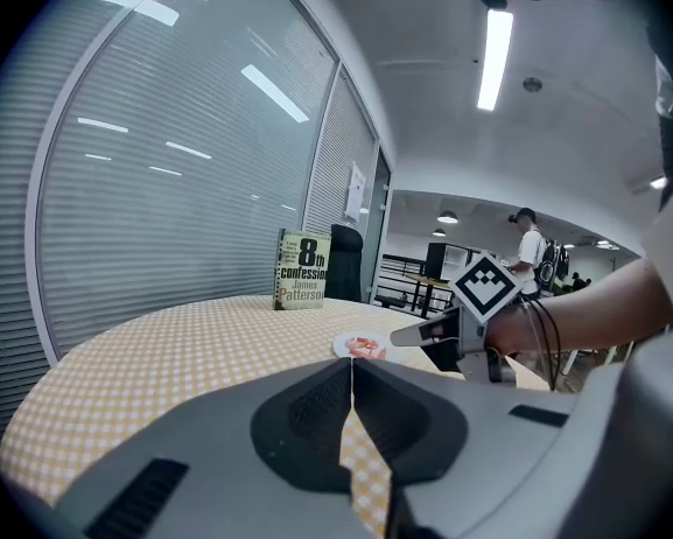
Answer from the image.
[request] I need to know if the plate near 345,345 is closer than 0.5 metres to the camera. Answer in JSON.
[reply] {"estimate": true}
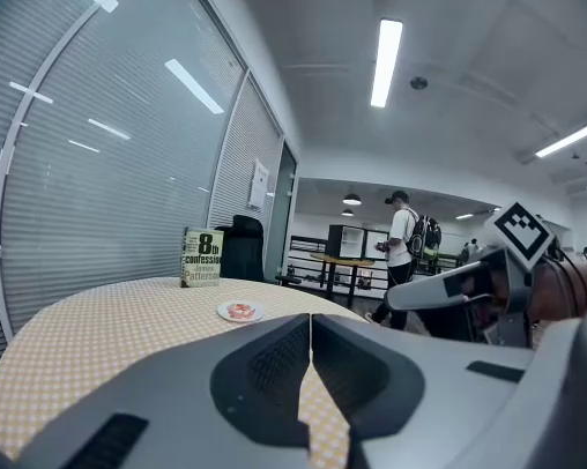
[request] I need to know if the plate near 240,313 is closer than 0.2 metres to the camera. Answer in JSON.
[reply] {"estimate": false}
